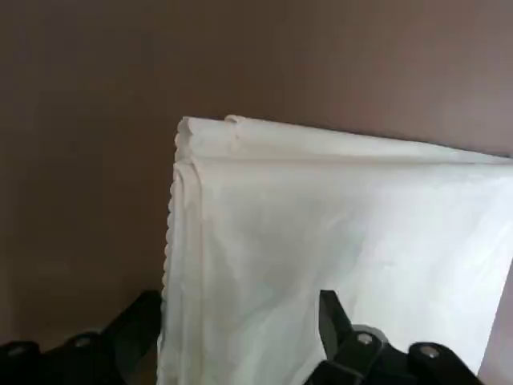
[request] how far is the fabric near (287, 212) away from the gripper tips
(Unit: cm) Round it. Write numbers in words.
[reply] five centimetres
